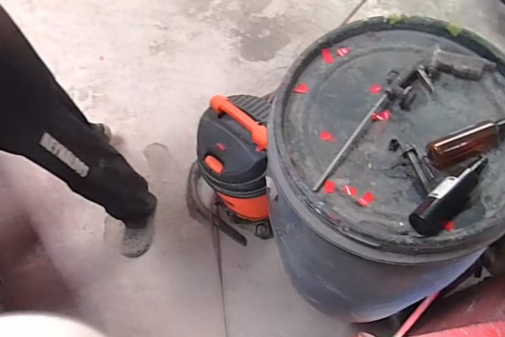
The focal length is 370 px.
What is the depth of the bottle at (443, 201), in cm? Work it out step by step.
Opposite edges: (487, 159), (415, 231)
Physical span: about 14.6 cm
Span in the image = sqrt((487 - 415)^2 + (231 - 159)^2) = 102 px
Depth = focal length * physical span / span in the image = 370 * 14.6 / 102 = 53.0 cm
